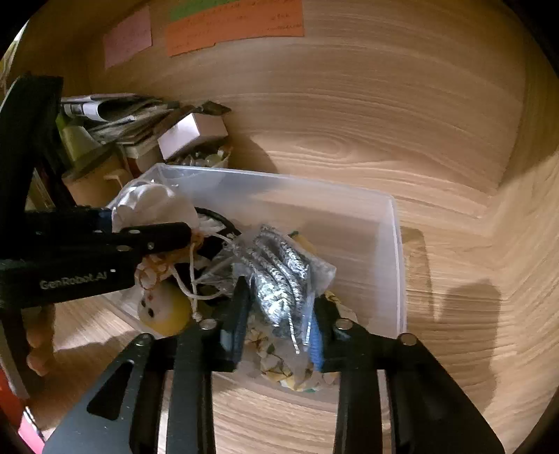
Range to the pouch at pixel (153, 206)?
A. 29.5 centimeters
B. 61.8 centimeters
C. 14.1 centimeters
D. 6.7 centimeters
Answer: C.
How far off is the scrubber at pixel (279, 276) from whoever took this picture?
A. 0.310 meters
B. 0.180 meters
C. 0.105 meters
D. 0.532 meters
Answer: C.
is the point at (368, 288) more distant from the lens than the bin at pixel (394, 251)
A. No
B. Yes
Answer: B.
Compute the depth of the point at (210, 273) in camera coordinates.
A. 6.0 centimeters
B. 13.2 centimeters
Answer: B.
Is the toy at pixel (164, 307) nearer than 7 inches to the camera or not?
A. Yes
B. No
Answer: A.
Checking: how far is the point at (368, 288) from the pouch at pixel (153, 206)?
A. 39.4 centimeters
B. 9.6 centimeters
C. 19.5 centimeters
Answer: C.
